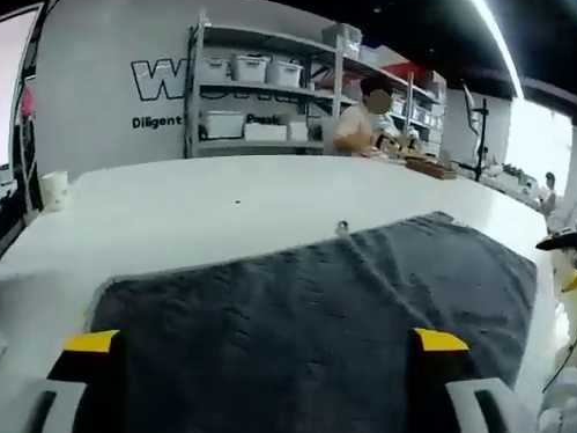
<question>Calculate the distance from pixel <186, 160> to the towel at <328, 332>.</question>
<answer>roughly 0.894m</answer>
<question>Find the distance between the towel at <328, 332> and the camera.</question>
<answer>roughly 0.202m</answer>
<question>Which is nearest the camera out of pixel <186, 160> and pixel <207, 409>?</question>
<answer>pixel <207, 409></answer>
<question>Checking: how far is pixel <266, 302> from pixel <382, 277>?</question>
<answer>roughly 0.153m</answer>
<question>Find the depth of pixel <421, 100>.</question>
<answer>roughly 3.951m</answer>
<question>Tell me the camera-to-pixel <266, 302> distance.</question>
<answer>roughly 0.232m</answer>
